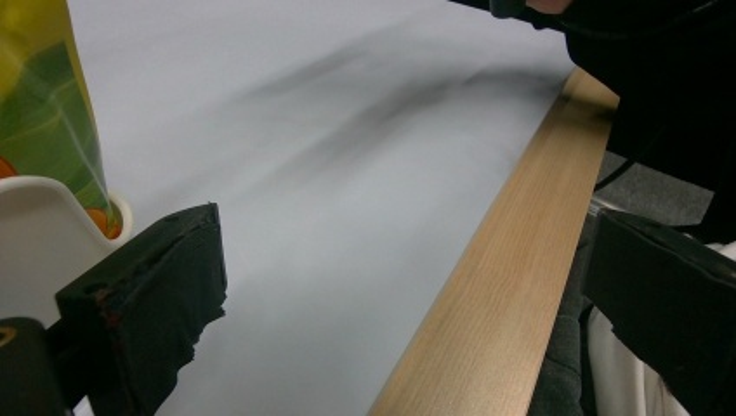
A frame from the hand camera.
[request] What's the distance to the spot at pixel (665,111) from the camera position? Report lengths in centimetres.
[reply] Maybe 31.0 cm.
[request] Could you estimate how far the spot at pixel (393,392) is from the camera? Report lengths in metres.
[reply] 0.165 m, roughly.
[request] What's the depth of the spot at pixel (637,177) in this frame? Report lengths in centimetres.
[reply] I'd say 119.1 cm.
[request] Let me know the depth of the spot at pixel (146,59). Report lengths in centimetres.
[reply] 31.3 cm.
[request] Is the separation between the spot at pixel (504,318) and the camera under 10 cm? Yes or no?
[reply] No.
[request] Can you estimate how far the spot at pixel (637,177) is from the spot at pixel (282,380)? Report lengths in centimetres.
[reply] I get 138.3 cm.
